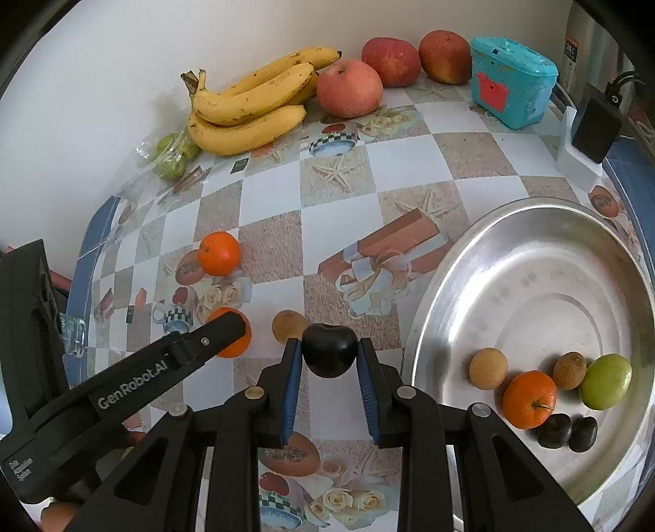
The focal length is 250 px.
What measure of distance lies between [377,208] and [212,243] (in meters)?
0.139

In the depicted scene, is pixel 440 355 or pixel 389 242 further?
pixel 389 242

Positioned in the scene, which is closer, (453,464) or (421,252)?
(453,464)

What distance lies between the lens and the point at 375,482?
13.0cm

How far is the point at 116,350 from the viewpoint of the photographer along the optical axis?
0.258m

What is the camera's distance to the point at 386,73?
213 mm

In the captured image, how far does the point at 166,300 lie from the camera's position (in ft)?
0.793

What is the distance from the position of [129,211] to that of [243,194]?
0.313 meters

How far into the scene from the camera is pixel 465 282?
0.141 meters

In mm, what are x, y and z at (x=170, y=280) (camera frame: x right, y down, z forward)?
(-178, -1, 248)

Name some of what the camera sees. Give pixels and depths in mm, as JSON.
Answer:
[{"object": "dark plum", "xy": [330, 350], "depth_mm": 114}, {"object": "steel tray", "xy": [532, 254], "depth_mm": 138}]

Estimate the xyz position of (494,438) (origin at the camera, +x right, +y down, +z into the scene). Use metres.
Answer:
(0.053, 0.049, 0.054)

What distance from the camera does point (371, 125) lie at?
0.732 feet

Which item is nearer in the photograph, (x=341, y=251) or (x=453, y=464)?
(x=453, y=464)

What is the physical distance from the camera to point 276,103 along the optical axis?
0.225 meters

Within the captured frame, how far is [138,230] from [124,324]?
14.6 cm

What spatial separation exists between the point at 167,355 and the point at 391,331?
133 millimetres

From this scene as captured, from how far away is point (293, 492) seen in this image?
0.141 metres
